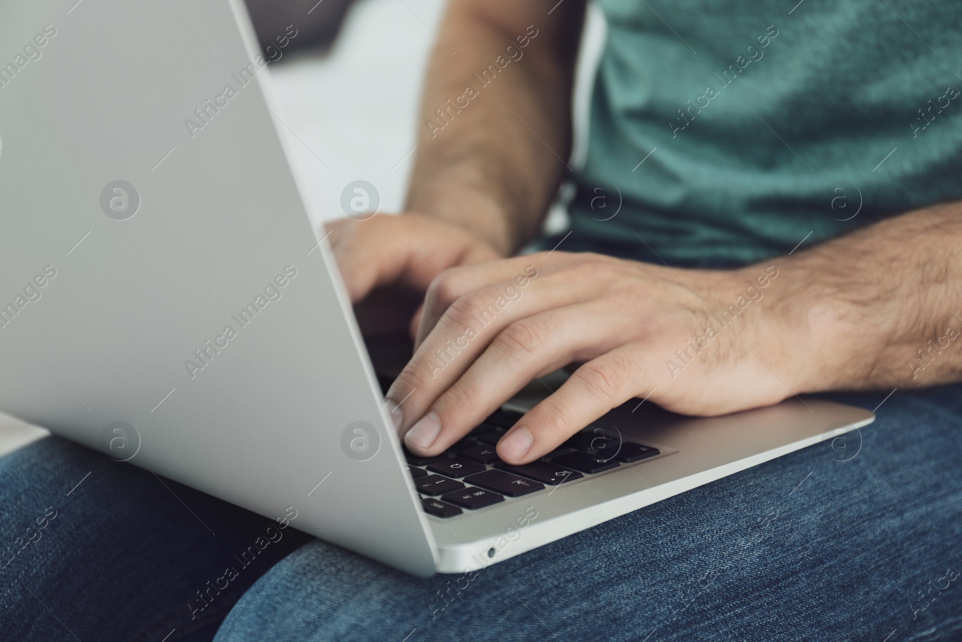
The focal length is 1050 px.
Roughly how long would you say the black keyboard key at (504, 483) is?
A. 1.1 in B. 0.7 in
A. 1.1 in
